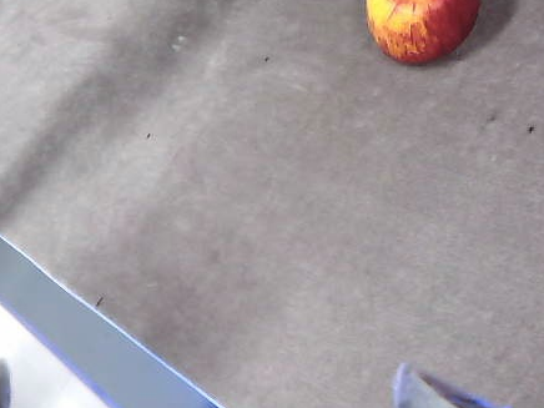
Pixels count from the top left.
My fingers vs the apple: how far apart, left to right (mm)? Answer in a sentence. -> Lining my fingers up with the apple takes a sideways move of 135 millimetres right.
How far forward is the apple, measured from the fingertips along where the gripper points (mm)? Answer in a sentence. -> Ignoring sideways offset, the apple is ahead of the fingertips along the gripper's pointing direction by 275 millimetres.
